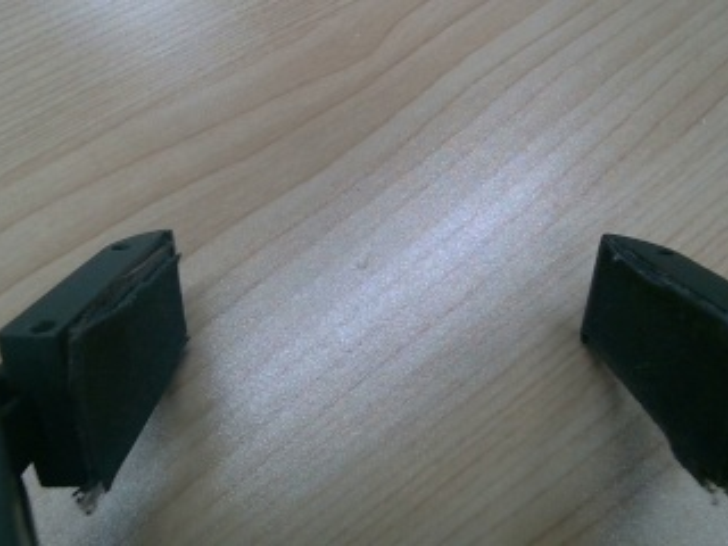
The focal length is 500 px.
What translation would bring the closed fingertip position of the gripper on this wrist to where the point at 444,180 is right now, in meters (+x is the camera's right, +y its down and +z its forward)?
(0.012, -0.024, 0.007)

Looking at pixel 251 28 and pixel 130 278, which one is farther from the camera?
pixel 251 28

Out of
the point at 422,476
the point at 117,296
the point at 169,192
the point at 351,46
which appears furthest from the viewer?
the point at 351,46

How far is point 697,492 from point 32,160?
0.524 ft

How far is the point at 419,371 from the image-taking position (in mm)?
100

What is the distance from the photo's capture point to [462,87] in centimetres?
13.1

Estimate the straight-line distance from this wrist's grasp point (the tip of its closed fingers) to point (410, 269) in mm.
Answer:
5

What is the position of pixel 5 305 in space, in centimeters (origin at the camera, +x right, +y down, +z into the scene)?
(-7.6, 0.7, 10.2)

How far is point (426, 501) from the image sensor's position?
0.298 ft

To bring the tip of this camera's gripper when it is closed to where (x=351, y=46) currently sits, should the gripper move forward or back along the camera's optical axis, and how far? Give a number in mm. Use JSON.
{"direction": "forward", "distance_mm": 24}

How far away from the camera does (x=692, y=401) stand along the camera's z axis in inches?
2.82

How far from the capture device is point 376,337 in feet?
0.337

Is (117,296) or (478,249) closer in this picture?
(117,296)

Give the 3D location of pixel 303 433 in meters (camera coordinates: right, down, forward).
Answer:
(-0.012, 0.031, 0.094)

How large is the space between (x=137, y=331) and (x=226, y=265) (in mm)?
34

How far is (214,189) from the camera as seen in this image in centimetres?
11.5

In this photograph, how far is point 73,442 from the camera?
0.207 feet

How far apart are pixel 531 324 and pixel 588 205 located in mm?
34

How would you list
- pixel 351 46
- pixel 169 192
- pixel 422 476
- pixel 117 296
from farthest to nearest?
pixel 351 46, pixel 169 192, pixel 422 476, pixel 117 296

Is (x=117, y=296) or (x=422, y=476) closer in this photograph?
(x=117, y=296)

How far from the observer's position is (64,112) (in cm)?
12.3

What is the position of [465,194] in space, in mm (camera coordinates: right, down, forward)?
(24, -19, 118)

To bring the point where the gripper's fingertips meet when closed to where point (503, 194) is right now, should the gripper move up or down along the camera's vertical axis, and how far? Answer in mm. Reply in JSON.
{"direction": "up", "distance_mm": 21}

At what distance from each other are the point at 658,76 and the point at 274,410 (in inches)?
5.25

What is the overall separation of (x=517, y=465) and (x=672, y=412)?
3.0 cm

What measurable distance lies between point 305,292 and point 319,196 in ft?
0.079

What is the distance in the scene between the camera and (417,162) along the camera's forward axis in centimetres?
12.1
